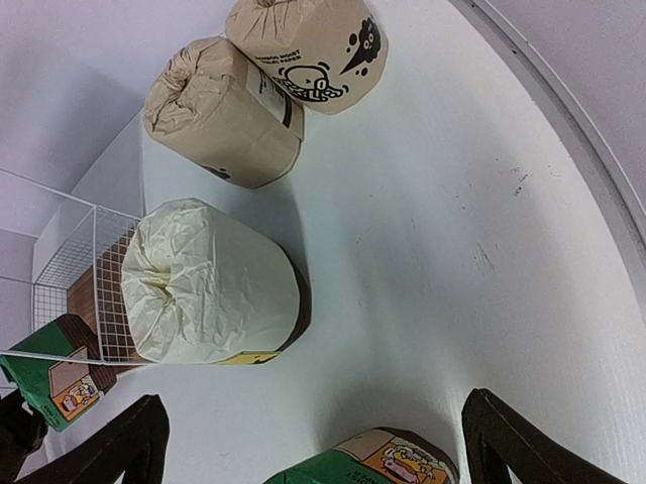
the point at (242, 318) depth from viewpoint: 21 cm
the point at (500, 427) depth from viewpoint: 7 cm
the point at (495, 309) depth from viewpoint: 21 cm
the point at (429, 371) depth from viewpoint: 23 cm
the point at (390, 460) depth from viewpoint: 17 cm
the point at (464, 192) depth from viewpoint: 24 cm
